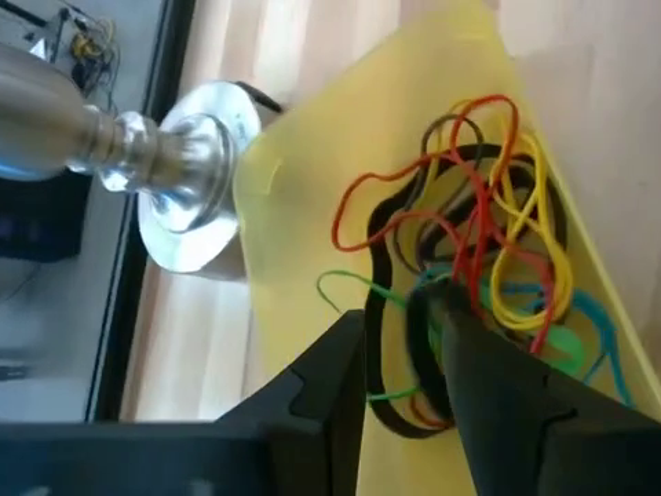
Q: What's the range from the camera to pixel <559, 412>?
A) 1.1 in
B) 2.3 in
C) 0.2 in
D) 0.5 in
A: B) 2.3 in
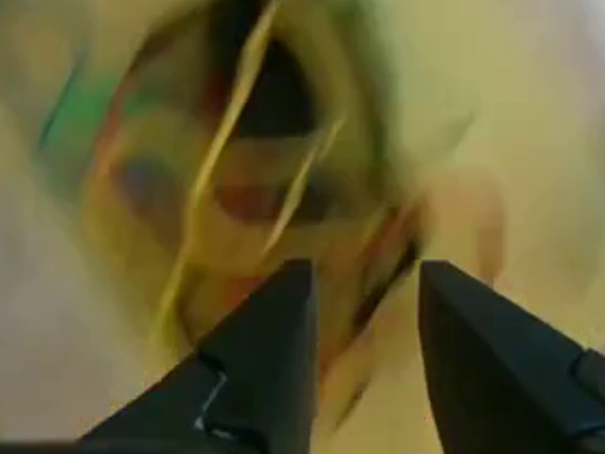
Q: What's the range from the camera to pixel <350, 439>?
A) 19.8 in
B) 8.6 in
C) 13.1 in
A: B) 8.6 in
